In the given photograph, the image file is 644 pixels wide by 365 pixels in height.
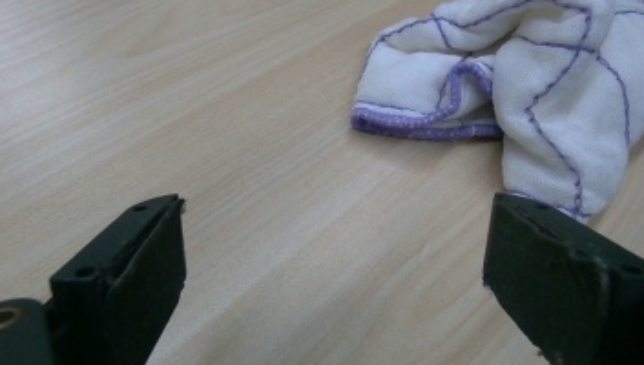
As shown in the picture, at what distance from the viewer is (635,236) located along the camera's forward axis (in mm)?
154

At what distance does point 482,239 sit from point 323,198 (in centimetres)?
6.1

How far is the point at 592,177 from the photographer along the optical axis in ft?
0.476

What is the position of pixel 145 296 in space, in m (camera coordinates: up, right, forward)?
(-0.022, -0.034, 0.074)

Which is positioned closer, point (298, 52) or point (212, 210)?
point (212, 210)

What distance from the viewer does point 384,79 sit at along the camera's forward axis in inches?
6.94

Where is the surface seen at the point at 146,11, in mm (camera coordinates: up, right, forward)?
(92, -95, 209)

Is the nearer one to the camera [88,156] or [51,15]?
[88,156]

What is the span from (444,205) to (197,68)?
5.05 inches

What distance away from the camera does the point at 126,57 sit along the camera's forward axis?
18.8 centimetres

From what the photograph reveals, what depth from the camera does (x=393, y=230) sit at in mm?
147

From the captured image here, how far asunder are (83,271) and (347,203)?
0.334 feet

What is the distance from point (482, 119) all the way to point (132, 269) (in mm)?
155

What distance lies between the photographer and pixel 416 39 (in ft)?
0.606

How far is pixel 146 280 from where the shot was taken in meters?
0.074

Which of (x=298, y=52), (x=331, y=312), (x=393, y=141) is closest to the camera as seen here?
(x=331, y=312)

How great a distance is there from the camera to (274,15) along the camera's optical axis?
215mm

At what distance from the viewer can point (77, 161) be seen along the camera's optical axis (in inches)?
6.01

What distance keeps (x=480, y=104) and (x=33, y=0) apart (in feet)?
0.775

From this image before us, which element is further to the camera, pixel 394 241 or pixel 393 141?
pixel 393 141

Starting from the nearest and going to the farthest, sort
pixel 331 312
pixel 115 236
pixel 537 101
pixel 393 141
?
pixel 115 236 → pixel 331 312 → pixel 537 101 → pixel 393 141

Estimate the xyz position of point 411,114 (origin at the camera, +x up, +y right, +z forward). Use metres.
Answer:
(0.029, 0.038, 0.170)

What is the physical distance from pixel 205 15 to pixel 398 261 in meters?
0.164
